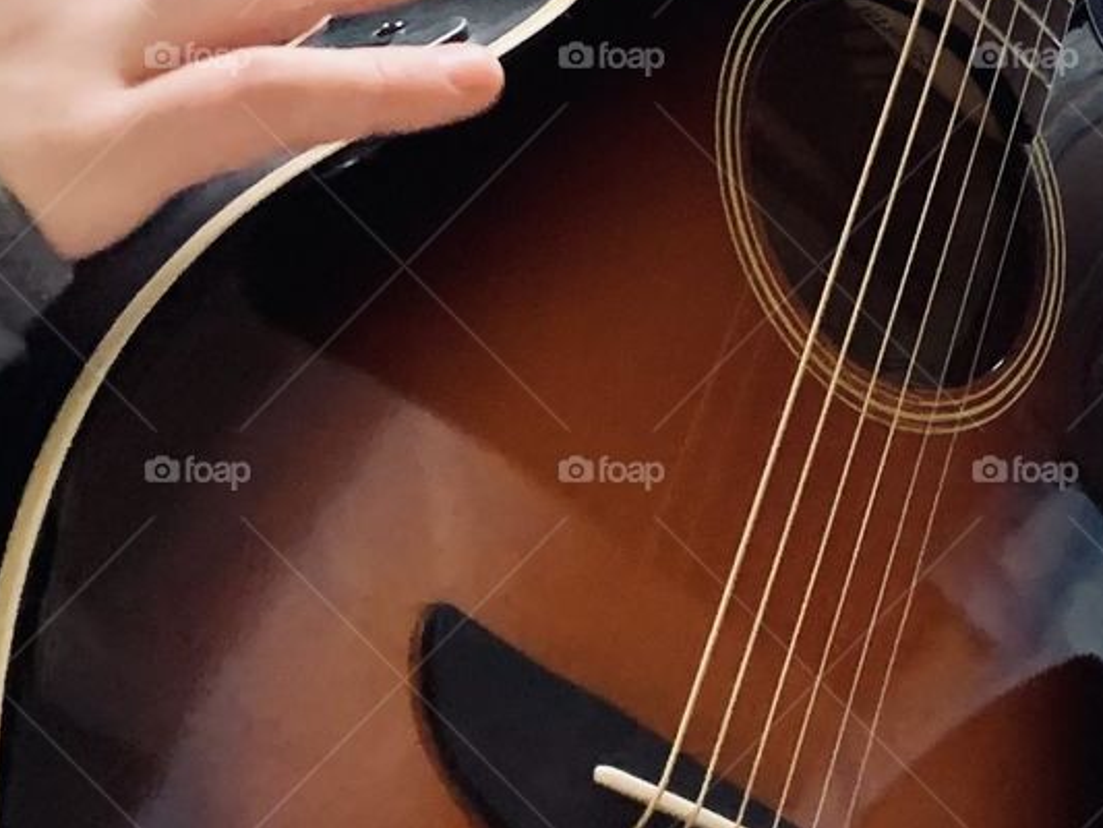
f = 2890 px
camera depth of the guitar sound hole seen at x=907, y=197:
80.1 cm
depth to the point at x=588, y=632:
70.3 cm
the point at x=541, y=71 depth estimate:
72.7 cm
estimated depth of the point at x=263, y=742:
65.0 cm
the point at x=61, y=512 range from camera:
63.7 cm
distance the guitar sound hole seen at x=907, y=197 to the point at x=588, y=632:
16.9 cm
